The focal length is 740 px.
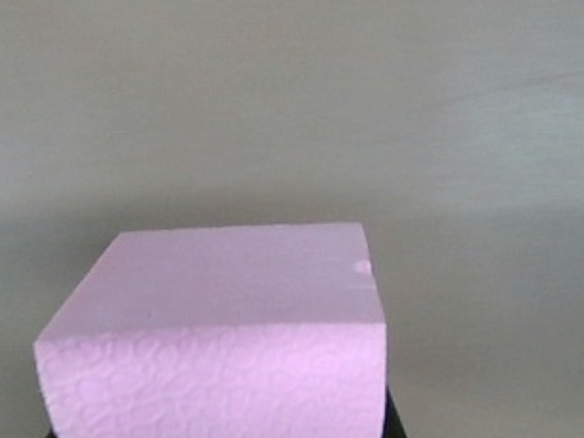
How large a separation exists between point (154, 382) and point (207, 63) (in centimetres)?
18.3

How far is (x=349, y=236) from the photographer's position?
0.623 feet

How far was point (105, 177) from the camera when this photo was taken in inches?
11.93

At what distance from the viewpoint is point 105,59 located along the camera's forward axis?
30.0 centimetres

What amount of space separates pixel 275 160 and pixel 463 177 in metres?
0.07

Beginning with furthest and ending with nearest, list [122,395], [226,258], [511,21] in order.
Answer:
[511,21] > [226,258] > [122,395]

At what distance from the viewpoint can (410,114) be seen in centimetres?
28.9

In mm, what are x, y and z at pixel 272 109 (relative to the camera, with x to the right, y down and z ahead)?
(-8, -45, 294)

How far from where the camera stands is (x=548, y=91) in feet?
0.93

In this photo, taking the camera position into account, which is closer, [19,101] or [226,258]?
[226,258]

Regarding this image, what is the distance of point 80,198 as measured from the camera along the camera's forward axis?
0.30m

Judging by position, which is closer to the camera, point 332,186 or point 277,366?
point 277,366

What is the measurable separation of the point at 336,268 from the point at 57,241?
0.576ft

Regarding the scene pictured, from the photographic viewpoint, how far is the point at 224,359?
0.14 metres

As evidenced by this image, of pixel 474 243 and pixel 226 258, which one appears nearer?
pixel 226 258

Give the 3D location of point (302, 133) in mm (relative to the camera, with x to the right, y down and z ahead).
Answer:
(4, -35, 294)

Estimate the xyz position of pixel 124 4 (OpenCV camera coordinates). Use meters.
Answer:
(-0.070, -0.089, 0.298)

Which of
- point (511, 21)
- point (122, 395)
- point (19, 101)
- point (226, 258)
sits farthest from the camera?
point (19, 101)

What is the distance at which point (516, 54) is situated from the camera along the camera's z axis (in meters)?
0.28

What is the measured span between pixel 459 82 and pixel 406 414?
0.13 meters

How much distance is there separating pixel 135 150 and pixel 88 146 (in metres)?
0.02

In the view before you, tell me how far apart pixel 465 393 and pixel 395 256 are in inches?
2.33

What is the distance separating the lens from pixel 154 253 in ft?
0.60
